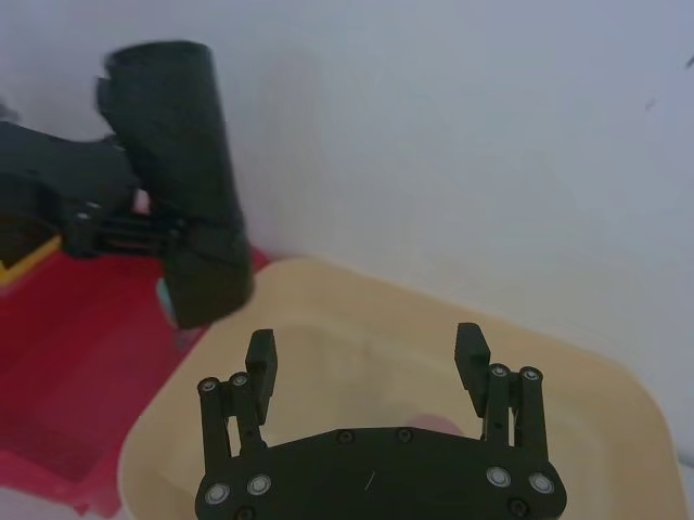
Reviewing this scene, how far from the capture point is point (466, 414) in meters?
0.39

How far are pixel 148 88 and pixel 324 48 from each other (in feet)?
0.48

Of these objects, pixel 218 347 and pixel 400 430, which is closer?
pixel 400 430

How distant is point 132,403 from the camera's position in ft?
1.18

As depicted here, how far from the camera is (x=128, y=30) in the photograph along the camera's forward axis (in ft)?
1.08

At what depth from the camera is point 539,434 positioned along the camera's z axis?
127 millimetres

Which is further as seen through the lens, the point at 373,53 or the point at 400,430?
the point at 373,53

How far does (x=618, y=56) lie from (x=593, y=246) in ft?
0.43

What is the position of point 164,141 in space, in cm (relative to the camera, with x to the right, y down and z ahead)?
(-8.5, -5.5, 19.5)

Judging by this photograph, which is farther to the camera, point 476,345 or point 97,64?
point 97,64

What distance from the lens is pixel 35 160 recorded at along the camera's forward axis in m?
0.20

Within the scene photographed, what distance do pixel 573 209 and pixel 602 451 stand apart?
0.23 m

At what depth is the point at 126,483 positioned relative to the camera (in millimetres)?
252

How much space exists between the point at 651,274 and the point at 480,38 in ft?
0.69

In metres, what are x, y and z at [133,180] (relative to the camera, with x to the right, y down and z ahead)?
(-0.112, -0.042, 0.221)

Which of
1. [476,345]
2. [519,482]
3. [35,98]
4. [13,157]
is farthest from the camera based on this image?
[35,98]

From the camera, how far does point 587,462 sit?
14.69 inches

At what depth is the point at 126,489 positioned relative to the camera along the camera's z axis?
9.83 inches

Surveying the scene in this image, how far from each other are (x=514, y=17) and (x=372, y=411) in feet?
1.04

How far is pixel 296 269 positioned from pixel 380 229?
93 millimetres

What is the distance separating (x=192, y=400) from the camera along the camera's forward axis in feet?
1.08

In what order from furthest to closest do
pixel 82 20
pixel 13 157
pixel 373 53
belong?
pixel 82 20, pixel 373 53, pixel 13 157

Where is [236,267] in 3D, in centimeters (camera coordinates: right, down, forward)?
(-6.7, 0.4, 25.3)
